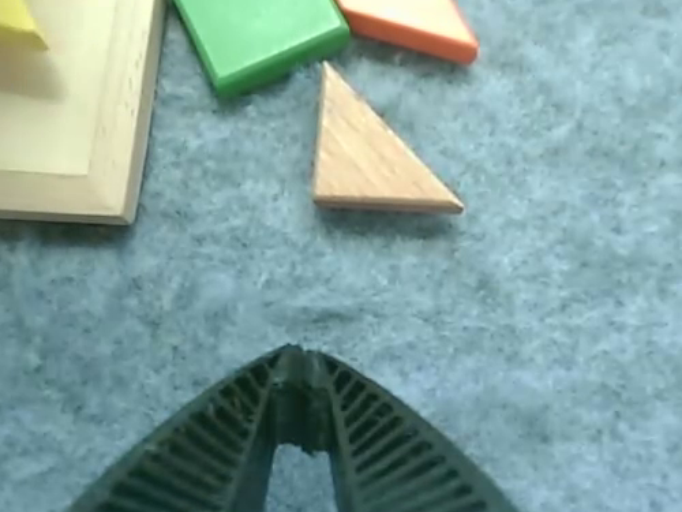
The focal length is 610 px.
Query: How far is the plain wooden triangle at 360,152 from where the picture was taken? Answer in metres.
Result: 0.144
Query: How far does the green square at 257,4 lie from the point of view of this shot? Answer in metres.
Result: 0.152
Query: 0.2 m — is the point at 295,219 closer than that to the camera? Reply YES or NO.
Result: YES
Query: I want to know how far the point at 102,26 is from the green square at 257,4. Answer in metres.
Result: 0.039
Query: Report the depth value at the point at 514,45. Answer in metres.
Result: 0.159
Query: I'm trying to figure out how much farther back the point at 172,235 is than the point at 266,410. Any idea? Answer in metres.
Result: 0.043
Query: How much distance separates the camera from the point at 102,26? Answer in metres.
Result: 0.153
